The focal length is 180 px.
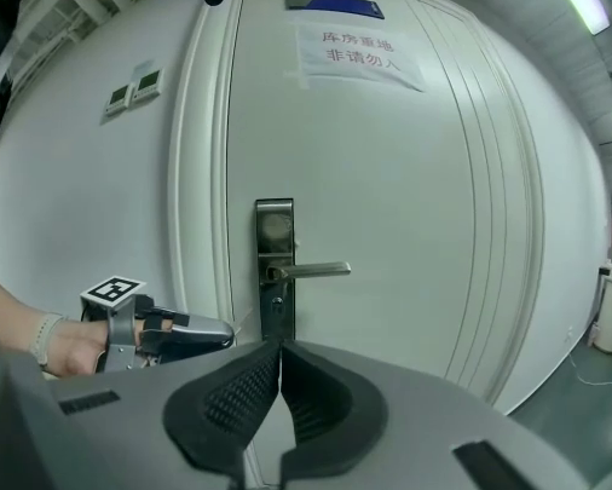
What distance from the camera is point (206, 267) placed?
0.321 m

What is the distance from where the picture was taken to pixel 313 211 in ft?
1.114

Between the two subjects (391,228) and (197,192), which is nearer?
(197,192)

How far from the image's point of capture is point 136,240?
1.027ft

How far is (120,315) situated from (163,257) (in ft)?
0.757

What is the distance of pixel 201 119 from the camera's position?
299 mm

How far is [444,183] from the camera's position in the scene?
1.149 ft

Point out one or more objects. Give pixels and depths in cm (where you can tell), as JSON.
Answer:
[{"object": "paper notice", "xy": [363, 55]}, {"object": "lock plate", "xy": [275, 253], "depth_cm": 32.8}]

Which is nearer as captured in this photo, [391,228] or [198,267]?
[198,267]

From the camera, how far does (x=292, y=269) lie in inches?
11.98

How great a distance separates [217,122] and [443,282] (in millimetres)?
591

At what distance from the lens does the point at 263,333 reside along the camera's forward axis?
1.109ft

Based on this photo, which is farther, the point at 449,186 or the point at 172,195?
the point at 449,186

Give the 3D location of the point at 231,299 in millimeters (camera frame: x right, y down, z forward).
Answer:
(-149, 110, 340)

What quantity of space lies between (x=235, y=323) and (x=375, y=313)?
293 mm

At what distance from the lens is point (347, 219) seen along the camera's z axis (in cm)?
34.4

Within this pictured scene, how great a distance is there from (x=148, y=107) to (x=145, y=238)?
1.108ft

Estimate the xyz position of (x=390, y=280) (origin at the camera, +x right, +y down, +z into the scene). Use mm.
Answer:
(171, 69, 354)
